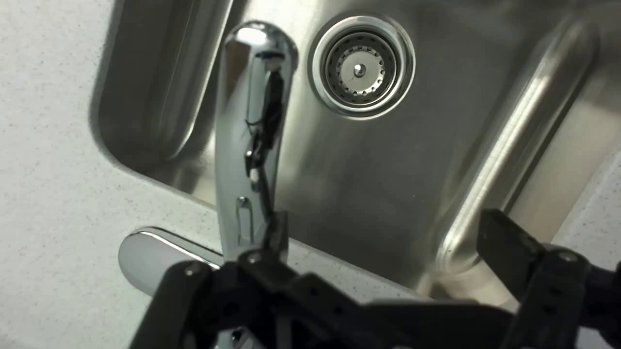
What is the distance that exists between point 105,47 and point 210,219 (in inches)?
6.25

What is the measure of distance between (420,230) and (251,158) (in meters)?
0.330

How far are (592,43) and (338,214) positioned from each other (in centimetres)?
30.4

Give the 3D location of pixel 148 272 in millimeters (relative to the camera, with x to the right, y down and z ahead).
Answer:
(-139, 83, 304)

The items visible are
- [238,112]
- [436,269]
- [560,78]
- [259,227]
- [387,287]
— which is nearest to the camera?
[238,112]

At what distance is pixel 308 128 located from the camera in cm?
42.6

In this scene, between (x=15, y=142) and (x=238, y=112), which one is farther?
(x=15, y=142)

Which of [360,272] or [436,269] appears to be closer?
[360,272]

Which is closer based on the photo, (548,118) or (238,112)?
(238,112)

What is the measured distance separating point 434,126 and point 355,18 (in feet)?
0.493

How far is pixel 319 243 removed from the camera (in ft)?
1.327

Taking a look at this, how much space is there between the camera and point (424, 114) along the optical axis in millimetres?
409

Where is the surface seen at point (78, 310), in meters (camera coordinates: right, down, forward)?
(-0.217, 0.126, 0.331)

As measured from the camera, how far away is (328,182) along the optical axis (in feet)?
1.422

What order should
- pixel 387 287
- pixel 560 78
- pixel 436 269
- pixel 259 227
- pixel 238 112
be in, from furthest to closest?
1. pixel 436 269
2. pixel 560 78
3. pixel 387 287
4. pixel 259 227
5. pixel 238 112

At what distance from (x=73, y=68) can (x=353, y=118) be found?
0.276m

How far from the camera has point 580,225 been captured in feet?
0.870

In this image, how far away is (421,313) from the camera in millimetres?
92

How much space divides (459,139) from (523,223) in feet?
0.366

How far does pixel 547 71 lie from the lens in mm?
363

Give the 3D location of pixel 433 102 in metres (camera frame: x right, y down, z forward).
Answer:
(0.138, -0.084, 0.405)

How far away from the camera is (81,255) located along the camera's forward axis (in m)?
0.318

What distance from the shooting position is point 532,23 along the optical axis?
14.26 inches
